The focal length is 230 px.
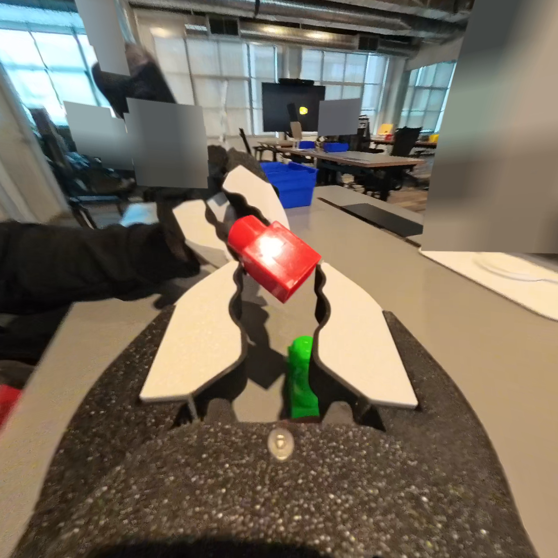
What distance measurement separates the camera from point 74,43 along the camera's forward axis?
151.09 inches

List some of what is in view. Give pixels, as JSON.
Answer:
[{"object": "green block", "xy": [302, 380]}]

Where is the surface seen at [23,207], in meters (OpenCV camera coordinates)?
(-2.727, -0.760, 2.503)

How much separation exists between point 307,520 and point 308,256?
103mm

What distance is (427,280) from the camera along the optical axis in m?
0.365

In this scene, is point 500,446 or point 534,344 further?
point 534,344

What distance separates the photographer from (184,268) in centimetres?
31.3

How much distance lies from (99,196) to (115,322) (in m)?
0.447

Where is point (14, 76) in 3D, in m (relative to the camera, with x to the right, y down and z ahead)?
(-3.945, -3.026, 3.494)

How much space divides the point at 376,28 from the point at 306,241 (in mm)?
6742

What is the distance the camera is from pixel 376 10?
14.589 feet

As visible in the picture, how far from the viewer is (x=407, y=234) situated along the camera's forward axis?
1.705ft

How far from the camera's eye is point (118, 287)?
32.6cm

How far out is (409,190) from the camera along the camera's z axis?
4.276 m

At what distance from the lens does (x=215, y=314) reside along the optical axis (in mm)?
86

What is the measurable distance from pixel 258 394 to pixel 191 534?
18.5cm

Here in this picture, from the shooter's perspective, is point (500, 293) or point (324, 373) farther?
point (500, 293)

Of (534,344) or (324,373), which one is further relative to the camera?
(534,344)
